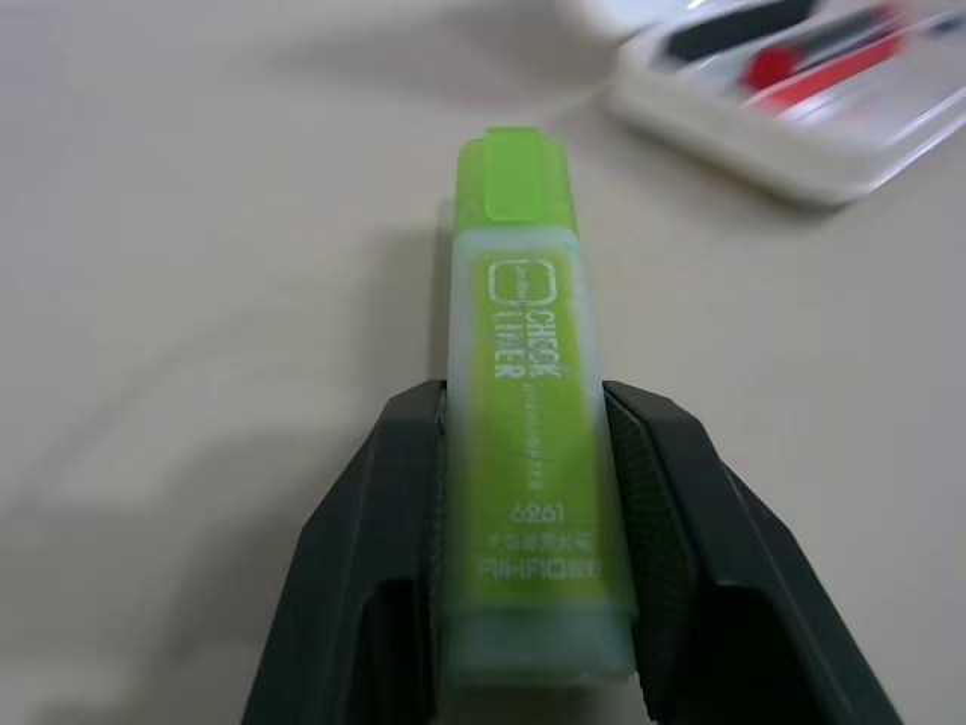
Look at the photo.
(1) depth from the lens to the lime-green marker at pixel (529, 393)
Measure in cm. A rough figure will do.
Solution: Maybe 9cm.
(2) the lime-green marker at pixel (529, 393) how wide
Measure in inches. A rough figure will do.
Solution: I'd say 1in.
